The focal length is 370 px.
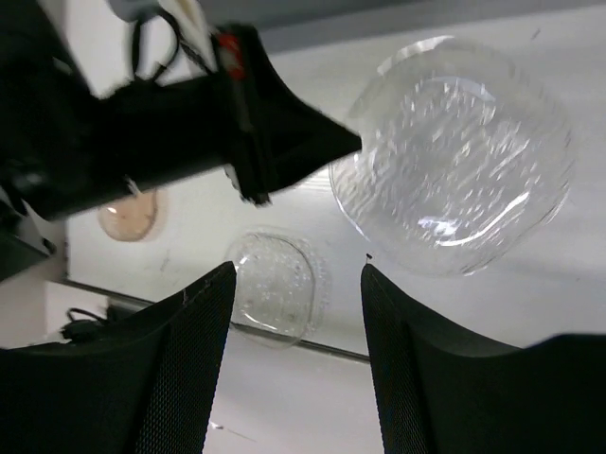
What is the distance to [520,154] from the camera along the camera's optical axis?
0.348 metres

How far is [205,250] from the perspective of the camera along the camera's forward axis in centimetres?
53.9

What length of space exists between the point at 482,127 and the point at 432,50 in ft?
0.316

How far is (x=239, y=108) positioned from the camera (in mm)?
204

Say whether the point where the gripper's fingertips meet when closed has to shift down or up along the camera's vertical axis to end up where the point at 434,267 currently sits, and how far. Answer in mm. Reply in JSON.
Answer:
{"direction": "down", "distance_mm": 26}

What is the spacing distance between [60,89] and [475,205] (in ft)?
1.135

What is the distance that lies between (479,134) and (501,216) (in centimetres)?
8.2

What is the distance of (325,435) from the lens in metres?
0.457

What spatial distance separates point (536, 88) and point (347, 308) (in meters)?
0.297

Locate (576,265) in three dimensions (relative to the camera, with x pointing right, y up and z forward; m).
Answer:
(0.239, -0.037, 0.332)

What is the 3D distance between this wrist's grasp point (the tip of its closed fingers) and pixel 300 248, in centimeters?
31.5

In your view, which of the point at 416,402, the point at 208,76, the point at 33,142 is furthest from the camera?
the point at 208,76

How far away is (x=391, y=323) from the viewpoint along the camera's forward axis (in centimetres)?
9.0

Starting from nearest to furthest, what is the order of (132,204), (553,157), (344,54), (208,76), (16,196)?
(16,196)
(208,76)
(553,157)
(344,54)
(132,204)

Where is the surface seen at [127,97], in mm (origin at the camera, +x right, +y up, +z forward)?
(-89, 61, 178)

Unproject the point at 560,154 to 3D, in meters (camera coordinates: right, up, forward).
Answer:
(0.226, 0.063, 0.334)

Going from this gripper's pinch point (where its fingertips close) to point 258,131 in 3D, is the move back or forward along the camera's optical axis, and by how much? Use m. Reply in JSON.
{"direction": "forward", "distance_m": 0.067}

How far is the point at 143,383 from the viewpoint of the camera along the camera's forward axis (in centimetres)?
7.0

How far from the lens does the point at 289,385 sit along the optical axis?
47.8cm

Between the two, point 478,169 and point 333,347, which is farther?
point 333,347

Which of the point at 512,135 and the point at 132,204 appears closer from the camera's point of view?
the point at 512,135

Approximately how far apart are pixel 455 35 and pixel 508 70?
64mm

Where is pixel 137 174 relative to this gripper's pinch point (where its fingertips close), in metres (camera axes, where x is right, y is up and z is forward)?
(-0.090, 0.046, 0.054)

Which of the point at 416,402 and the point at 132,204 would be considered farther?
the point at 132,204

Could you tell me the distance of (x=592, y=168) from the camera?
0.324 meters

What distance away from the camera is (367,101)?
0.413 metres

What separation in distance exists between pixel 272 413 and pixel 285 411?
0.89 inches
